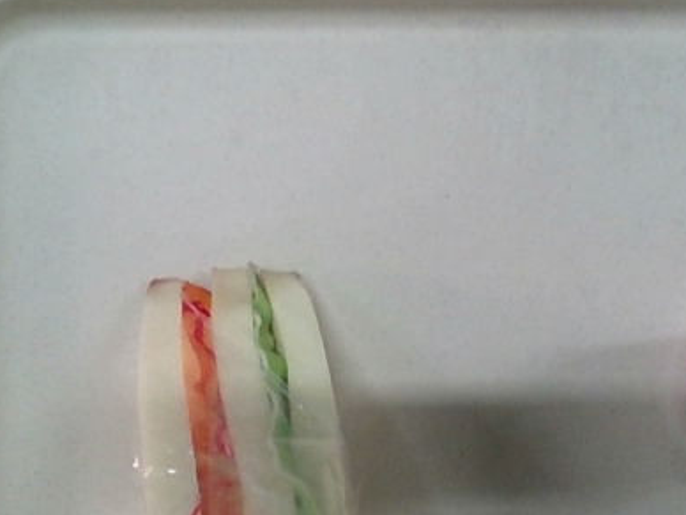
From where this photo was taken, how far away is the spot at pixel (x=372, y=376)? 20.7 centimeters.
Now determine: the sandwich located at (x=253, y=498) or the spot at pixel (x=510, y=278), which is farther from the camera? The spot at pixel (x=510, y=278).
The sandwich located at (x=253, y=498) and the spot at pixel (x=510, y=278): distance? 10.5 centimeters.
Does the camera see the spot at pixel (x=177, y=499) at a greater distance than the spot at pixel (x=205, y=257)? Nope.
